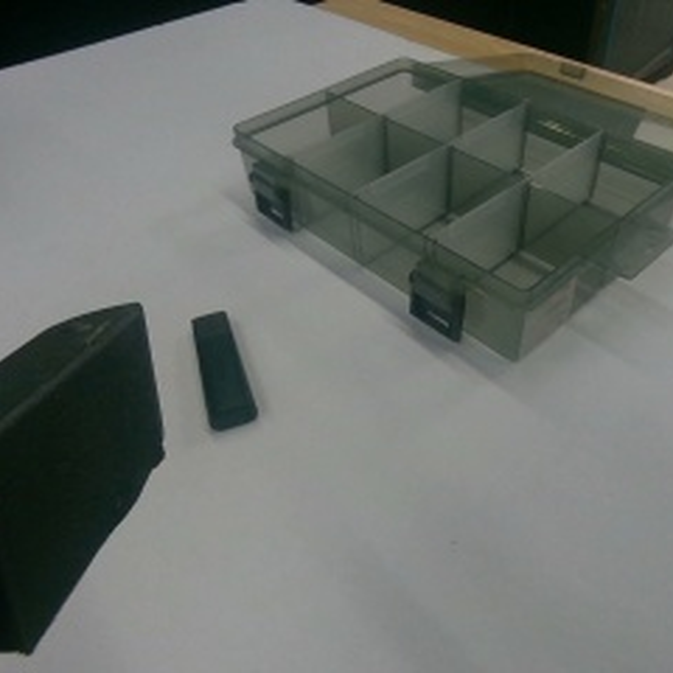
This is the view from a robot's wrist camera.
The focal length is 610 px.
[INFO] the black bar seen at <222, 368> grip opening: 1.7 cm
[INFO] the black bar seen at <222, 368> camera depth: 24.4 cm
